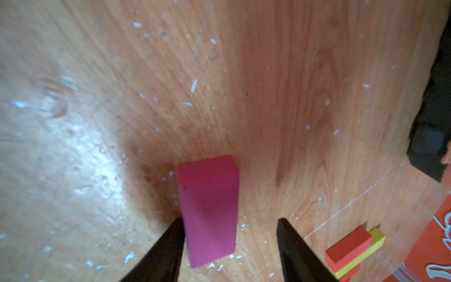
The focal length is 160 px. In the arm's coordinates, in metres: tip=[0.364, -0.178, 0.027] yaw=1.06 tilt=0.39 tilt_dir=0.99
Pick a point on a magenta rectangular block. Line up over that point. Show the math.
Magenta rectangular block: pixel (213, 198)
Spot straight below the gripper: (228, 225)
Error right in the picture ≈ -0.009 m
Error up in the picture ≈ 0.030 m
Picture right, in the arm's axes = (cos(yaw), sin(yaw)) = (cos(1.06), sin(1.06)) = (0.489, 0.872)
Picture up, in the arm's axes = (-sin(yaw), cos(yaw)) = (-0.872, 0.489)
Move = error right × picture right + error up × picture up = -0.009 × (0.489, 0.872) + 0.030 × (-0.872, 0.489) = (-0.031, 0.007) m
Target = tip + move = (0.364, -0.178) + (-0.031, 0.007) = (0.333, -0.171) m
Distance to move = √((-0.031)² + 0.007²) = 0.032 m
Lined up already (within 0.02 m)? 0.032 ≥ 0.02, so no
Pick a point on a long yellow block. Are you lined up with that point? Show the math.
Long yellow block: pixel (379, 237)
Spot straight below the gripper: (228, 225)
Error right in the picture ≈ 0.229 m
Error up in the picture ≈ -0.139 m
Picture right, in the arm's axes = (cos(yaw), sin(yaw)) = (cos(1.06), sin(1.06)) = (0.489, 0.872)
Picture up, in the arm's axes = (-sin(yaw), cos(yaw)) = (-0.872, 0.489)
Move = error right × picture right + error up × picture up = 0.229 × (0.489, 0.872) + (-0.139) × (-0.872, 0.489) = (0.233, 0.132) m
Target = tip + move = (0.364, -0.178) + (0.233, 0.132) = (0.597, -0.046) m
Distance to move = √(0.233² + 0.132²) = 0.268 m
Lined up (within 0.02 m)? 0.268 ≥ 0.02, so no
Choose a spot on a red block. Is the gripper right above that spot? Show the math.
Red block: pixel (354, 244)
Spot straight below the gripper: (228, 225)
Error right in the picture ≈ 0.169 m
Error up in the picture ≈ -0.118 m
Picture right, in the arm's axes = (cos(yaw), sin(yaw)) = (cos(1.06), sin(1.06)) = (0.489, 0.872)
Picture up, in the arm's axes = (-sin(yaw), cos(yaw)) = (-0.872, 0.489)
Move = error right × picture right + error up × picture up = 0.169 × (0.489, 0.872) + (-0.118) × (-0.872, 0.489) = (0.186, 0.090) m
Target = tip + move = (0.364, -0.178) + (0.186, 0.090) = (0.550, -0.088) m
Distance to move = √(0.186² + 0.090²) = 0.207 m
Lined up (within 0.02 m)? 0.207 ≥ 0.02, so no
